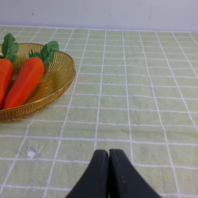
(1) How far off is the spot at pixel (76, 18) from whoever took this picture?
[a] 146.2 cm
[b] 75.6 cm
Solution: b
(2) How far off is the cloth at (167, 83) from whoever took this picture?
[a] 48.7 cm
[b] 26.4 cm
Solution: a
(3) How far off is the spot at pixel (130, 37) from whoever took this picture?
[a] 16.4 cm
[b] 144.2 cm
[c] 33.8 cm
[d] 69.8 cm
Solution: d
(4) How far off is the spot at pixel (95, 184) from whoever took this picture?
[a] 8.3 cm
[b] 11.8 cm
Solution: a
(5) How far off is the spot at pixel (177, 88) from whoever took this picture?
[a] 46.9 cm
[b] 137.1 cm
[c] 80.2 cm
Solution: a
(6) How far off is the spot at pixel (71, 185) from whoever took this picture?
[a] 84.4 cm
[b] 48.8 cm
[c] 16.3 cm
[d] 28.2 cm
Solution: d
